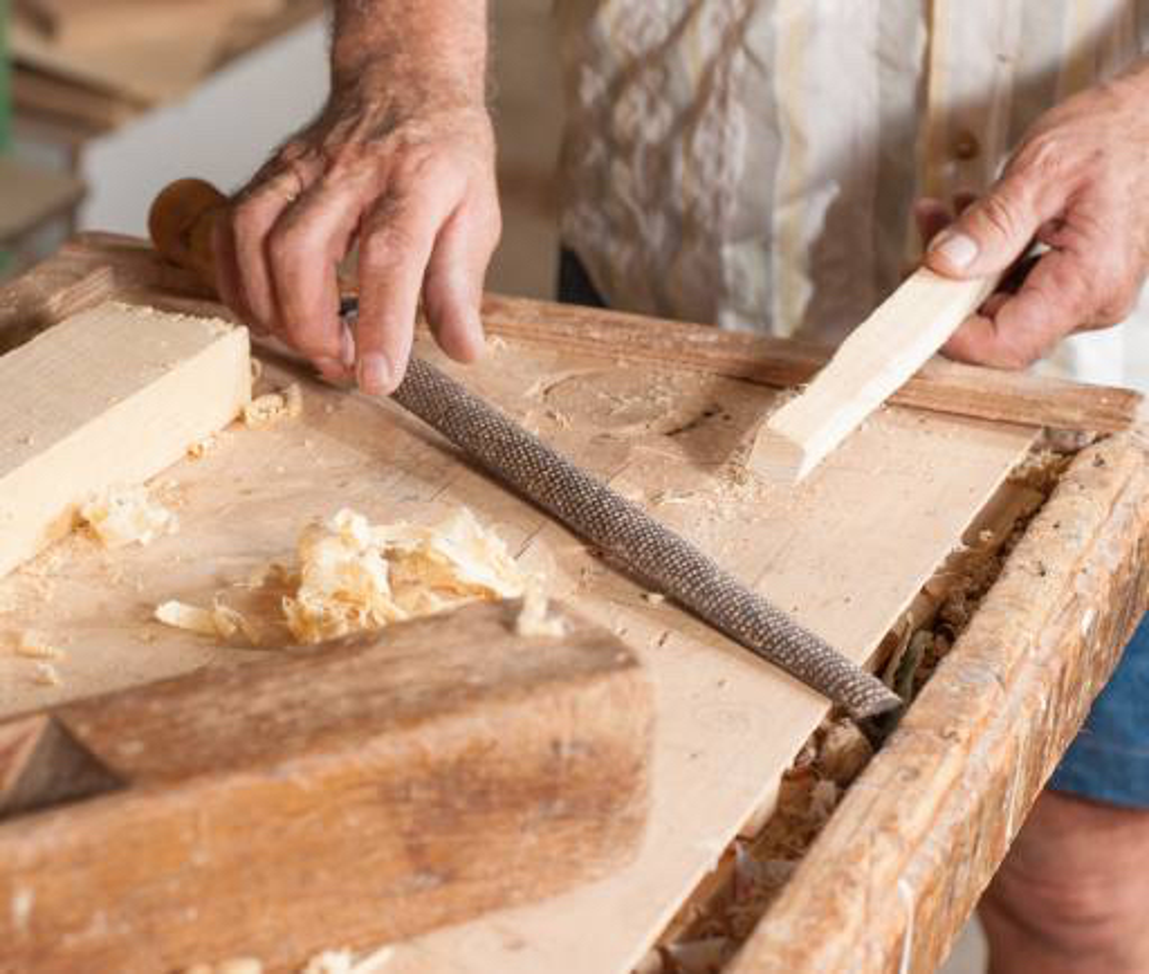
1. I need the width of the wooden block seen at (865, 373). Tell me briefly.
Around 0.03 m across.
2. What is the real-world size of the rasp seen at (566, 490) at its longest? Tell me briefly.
Maybe 0.38 m.
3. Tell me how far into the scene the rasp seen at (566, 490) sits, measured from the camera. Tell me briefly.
Maybe 1.24 m.
